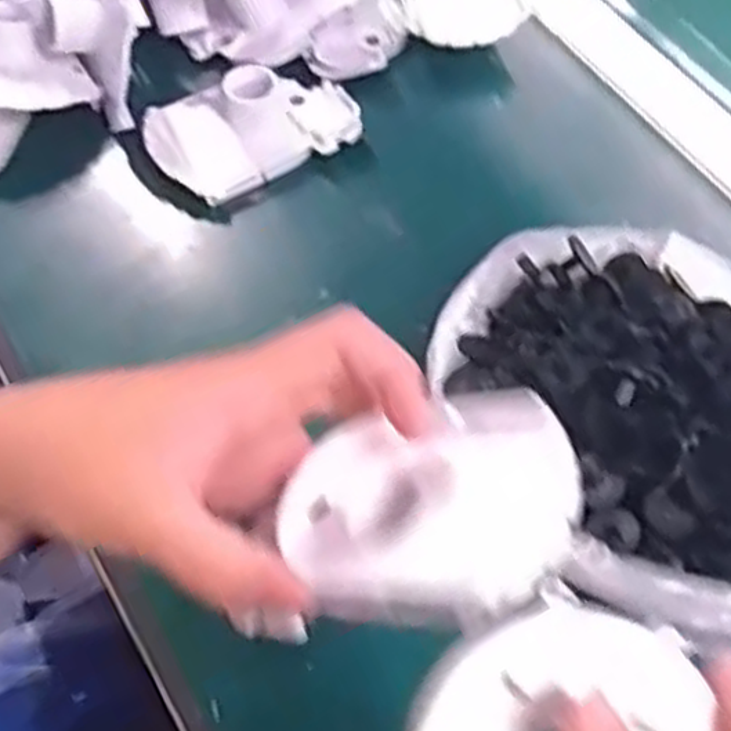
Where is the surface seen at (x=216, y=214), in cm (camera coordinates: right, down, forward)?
(-7.4, -7.5, 50.3)

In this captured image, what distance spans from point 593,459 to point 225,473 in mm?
144

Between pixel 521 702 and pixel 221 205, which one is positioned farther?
pixel 221 205

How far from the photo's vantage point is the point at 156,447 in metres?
0.290

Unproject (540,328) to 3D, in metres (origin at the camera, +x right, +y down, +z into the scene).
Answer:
(0.071, -0.015, 0.402)

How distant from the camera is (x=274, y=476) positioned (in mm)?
312

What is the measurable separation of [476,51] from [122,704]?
1.443ft

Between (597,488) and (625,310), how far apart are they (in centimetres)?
7.6

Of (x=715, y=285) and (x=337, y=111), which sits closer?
(x=715, y=285)

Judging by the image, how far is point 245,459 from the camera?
0.981 feet

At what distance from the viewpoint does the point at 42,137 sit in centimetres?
51.2

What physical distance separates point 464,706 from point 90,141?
41.0 centimetres

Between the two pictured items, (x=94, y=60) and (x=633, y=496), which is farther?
(x=94, y=60)

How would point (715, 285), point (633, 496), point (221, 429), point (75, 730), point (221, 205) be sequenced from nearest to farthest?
point (221, 429)
point (633, 496)
point (715, 285)
point (221, 205)
point (75, 730)

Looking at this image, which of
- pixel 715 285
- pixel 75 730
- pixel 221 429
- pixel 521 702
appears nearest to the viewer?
pixel 521 702

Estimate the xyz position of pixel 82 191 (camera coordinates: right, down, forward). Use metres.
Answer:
(-0.149, -0.092, 0.539)

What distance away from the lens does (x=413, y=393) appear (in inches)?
11.43

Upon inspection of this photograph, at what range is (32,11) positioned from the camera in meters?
0.520

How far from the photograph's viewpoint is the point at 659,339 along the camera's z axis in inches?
15.10

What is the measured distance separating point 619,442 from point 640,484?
0.055ft

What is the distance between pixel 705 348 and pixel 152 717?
0.460 m

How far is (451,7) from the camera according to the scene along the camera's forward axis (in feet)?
1.796

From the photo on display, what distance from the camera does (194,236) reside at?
58.7 centimetres
